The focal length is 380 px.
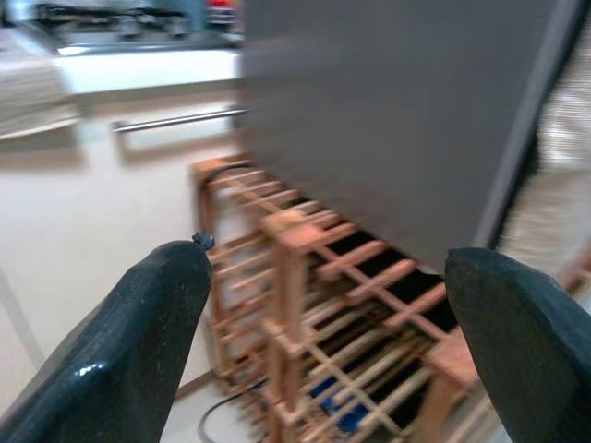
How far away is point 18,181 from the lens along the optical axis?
0.468 metres

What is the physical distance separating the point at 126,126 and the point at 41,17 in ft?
1.259

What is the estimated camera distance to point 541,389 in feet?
0.214

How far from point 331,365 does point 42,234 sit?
436 mm

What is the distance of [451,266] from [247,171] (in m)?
0.526

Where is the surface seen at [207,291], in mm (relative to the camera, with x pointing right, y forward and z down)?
(-23, 97, 18)

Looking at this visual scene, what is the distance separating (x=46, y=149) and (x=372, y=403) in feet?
1.712

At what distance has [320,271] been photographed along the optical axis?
39.7 centimetres

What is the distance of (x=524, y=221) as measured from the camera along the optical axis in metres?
0.296

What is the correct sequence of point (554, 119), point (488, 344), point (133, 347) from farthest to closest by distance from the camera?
1. point (554, 119)
2. point (488, 344)
3. point (133, 347)

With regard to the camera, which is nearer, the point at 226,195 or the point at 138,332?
the point at 138,332

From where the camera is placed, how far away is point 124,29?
0.541 metres

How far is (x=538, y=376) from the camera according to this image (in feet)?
0.215

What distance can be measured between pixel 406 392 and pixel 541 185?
0.320 m

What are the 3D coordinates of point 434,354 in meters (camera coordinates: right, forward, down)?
(0.112, 0.305, 0.108)

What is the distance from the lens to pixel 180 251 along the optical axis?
0.279 feet

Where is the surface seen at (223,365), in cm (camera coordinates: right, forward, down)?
(-16.7, 85.3, 32.7)

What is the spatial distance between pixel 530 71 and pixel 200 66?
0.423 m

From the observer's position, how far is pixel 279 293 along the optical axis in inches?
20.03

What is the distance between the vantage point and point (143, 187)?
57.2 centimetres

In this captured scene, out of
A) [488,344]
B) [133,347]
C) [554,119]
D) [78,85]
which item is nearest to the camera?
[133,347]

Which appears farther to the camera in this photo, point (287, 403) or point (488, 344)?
point (287, 403)

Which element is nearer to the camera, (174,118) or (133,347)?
(133,347)
